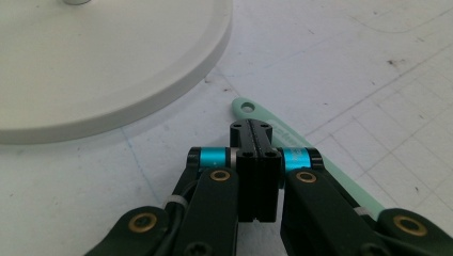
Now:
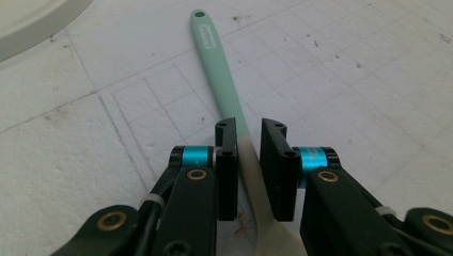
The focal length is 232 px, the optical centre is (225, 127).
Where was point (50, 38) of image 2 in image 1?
[205, 79]
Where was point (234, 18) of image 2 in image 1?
[390, 62]
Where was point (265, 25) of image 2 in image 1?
[425, 71]
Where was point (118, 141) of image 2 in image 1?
hidden
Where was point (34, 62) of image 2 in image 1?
[199, 109]
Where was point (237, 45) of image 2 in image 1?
[409, 95]
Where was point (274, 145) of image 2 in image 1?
on the gripper
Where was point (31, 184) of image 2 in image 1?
out of view
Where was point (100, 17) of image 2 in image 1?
[249, 54]
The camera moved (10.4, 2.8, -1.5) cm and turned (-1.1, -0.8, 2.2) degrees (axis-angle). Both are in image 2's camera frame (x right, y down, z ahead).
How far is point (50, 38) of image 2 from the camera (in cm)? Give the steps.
Match in image 1: (205, 79)
Lens distortion: small
With the camera's turn undone = (205, 79) rotated by (1.1, 0.8, -2.2) degrees = (206, 75)
Shift in x = 206 - 50 = 156 px
Pixels from centre = 206 - 225 = -19 px
Depth = (focal length · move right - pixels from centre · move ahead) / shift = (232 · 10.4 - (-19) · (-1.5)) / 156 = (2412.8 - 28.5) / 156 = 2384.3 / 156 = 15.3 cm
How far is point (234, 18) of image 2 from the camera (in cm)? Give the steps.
Match in image 1: (390, 62)
Lens distortion: small
With the camera's turn undone = (390, 62) rotated by (1.1, 0.8, -2.2) degrees = (393, 50)
Shift in x = 393 - 234 = 159 px
Pixels from centre = 393 - 225 = 168 px
Depth = (focal length · move right - pixels from centre · move ahead) / shift = (232 · 10.4 - 168 · (-1.5)) / 159 = (2412.8 - (-252)) / 159 = 2664.8 / 159 = 16.8 cm
